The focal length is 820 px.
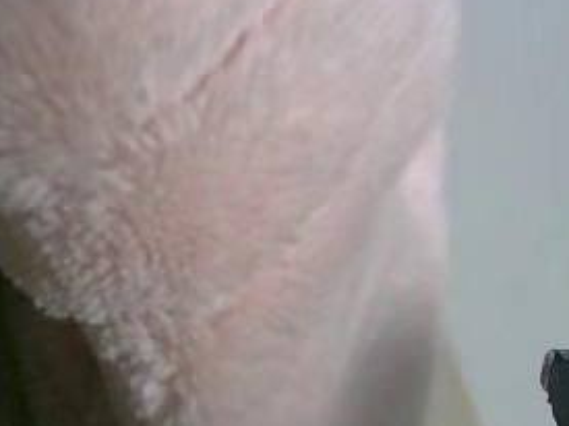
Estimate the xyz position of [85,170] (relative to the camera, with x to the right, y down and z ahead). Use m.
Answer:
(-0.014, -0.003, 0.059)

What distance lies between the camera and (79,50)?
5.6cm

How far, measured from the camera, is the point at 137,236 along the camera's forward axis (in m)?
0.062

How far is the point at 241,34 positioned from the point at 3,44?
19mm

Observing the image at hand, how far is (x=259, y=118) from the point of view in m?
0.067

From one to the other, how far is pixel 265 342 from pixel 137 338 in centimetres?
1.3

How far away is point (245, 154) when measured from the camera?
2.61 inches

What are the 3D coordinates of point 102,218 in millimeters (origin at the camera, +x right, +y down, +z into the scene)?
(-14, 0, 61)

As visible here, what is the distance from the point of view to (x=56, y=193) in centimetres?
6.0

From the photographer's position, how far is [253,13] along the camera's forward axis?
6.5 centimetres

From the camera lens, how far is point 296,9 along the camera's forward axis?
2.73 inches

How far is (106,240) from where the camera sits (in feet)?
0.203

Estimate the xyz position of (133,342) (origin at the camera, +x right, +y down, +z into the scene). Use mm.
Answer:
(-13, 11, 69)

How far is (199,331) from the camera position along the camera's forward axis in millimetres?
70
